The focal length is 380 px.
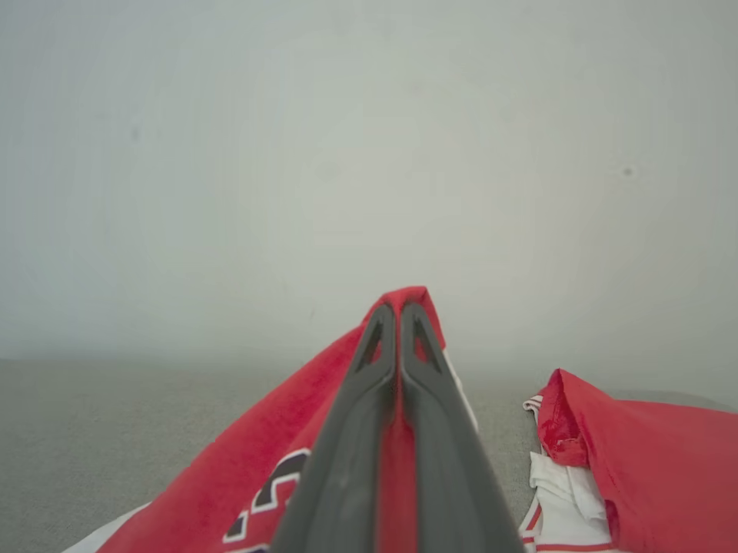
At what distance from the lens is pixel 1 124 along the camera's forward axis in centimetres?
52.4

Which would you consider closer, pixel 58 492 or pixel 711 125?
pixel 58 492

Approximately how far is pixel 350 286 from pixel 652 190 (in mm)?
375

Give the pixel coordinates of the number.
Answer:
(270,491)

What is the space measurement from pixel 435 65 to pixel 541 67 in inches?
4.25

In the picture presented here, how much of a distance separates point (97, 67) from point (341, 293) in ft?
1.26

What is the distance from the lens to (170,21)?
0.44 meters

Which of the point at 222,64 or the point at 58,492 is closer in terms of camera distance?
the point at 58,492

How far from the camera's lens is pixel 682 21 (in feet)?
1.10

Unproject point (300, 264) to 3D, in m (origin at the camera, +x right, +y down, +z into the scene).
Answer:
(-0.089, -0.015, 0.508)

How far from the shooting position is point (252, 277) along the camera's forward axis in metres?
0.53

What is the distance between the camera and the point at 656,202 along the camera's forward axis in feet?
1.28

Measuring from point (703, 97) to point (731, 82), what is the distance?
29mm

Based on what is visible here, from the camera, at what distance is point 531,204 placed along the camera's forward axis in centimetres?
42.1

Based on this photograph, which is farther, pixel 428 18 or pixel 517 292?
pixel 517 292

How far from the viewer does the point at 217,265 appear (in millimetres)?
532

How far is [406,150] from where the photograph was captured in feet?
1.41

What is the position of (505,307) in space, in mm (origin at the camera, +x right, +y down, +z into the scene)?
(178, 40, 472)
